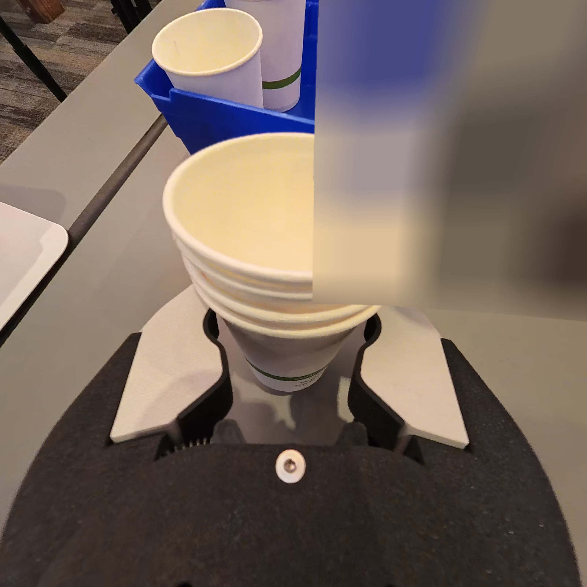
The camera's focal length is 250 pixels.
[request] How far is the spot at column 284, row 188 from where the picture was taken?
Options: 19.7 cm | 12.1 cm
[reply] 12.1 cm
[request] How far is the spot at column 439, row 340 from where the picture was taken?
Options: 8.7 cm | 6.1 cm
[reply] 8.7 cm
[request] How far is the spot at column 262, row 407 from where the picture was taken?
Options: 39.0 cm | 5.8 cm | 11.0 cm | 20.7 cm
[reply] 20.7 cm
